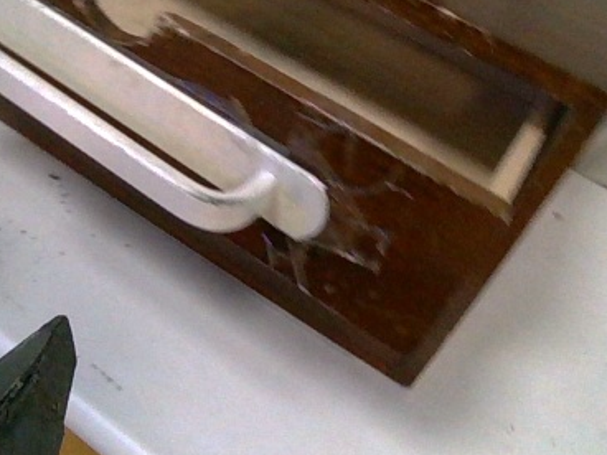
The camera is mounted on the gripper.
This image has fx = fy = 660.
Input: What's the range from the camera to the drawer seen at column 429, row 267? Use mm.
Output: 227
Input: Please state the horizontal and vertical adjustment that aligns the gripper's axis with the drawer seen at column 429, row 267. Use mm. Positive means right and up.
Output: 44, -69
